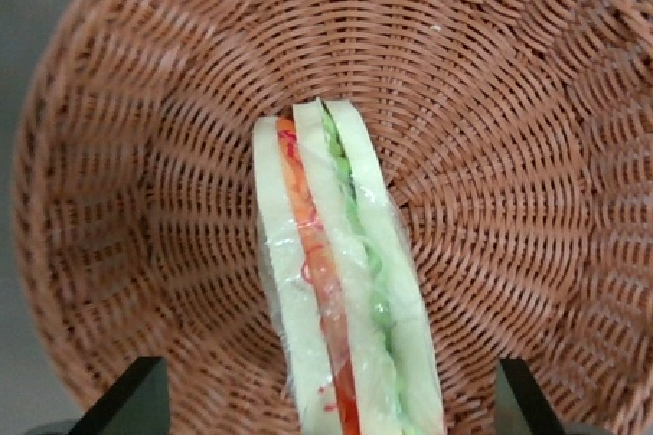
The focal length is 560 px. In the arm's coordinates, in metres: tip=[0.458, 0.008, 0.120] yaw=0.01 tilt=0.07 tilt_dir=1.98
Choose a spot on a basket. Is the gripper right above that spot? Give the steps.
Basket: at (561, 124)
Where the gripper would land: (341, 343)
Error right in the picture ≈ 0.096 m
Error up in the picture ≈ 0.072 m
Picture right, in the arm's axes = (cos(yaw), sin(yaw)) = (cos(0.01), sin(0.01)) = (1.000, 0.010)
Picture up, in the arm's axes = (-sin(yaw), cos(yaw)) = (-0.010, 1.000)
Move = error right · picture right + error up · picture up = 0.096 · (1.000, 0.010) + 0.072 · (-0.010, 1.000) = (0.095, 0.073) m
Target = tip + move = (0.458, 0.008) + (0.095, 0.073) = (0.553, 0.081) m
Length of the move = √(0.095² + 0.073²) = 0.120 m
Lined up (within 0.02 m)? 0.120 ≥ 0.02, so no
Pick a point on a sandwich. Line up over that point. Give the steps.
Sandwich: at (345, 311)
Where the gripper would land: (341, 343)
Error right in the picture ≈ 0.001 m
Error up in the picture ≈ 0.008 m
Picture right, in the arm's axes = (cos(yaw), sin(yaw)) = (cos(0.01), sin(0.01)) = (1.000, 0.010)
Picture up, in the arm's axes = (-sin(yaw), cos(yaw)) = (-0.010, 1.000)
Move = error right · picture right + error up · picture up = 0.001 · (1.000, 0.010) + 0.008 · (-0.010, 1.000) = (0.001, 0.008) m
Target = tip + move = (0.458, 0.008) + (0.001, 0.008) = (0.459, 0.016) m
Length of the move = √(0.001² + 0.008²) = 0.008 m
Already lined up (within 0.02 m)? 0.008 < 0.02, so yes
